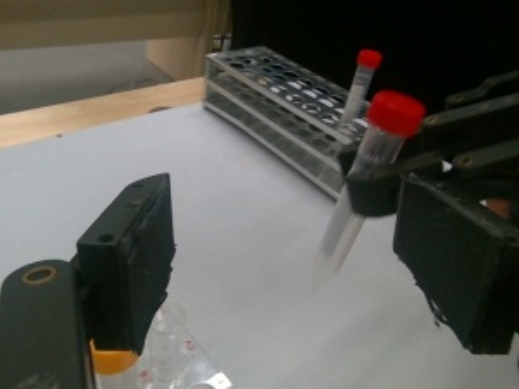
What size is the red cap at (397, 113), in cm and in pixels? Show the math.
True span ~ 2.2 cm
Opposite edges: (371, 102), (420, 123)
Apparent span = sqrt((420 - 371)**2 + (123 - 102)**2) = 53 px
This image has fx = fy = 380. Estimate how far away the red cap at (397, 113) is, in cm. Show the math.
Distance from the camera = focal length * true span / apparent span = 380 * 2.2 / 53 = 15.8 cm
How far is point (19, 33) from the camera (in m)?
1.316
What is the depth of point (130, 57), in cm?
236.9
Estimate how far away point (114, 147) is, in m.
0.404
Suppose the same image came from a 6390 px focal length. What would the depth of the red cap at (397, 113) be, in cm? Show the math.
Distance from the camera = focal length * true span / apparent span = 6390 * 2.2 / 53 = 265.2 cm
